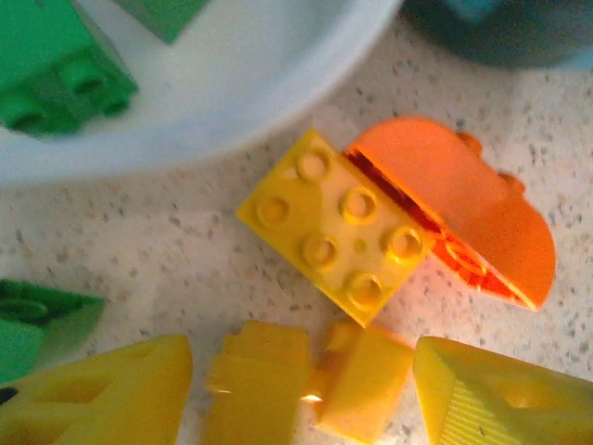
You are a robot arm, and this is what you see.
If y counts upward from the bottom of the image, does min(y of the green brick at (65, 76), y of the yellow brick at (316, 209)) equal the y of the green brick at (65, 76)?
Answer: No.
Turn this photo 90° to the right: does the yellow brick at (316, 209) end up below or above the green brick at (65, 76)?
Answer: Below.
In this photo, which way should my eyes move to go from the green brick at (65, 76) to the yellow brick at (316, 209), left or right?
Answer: Right.
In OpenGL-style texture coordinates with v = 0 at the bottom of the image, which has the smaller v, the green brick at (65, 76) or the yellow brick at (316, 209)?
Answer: The yellow brick.
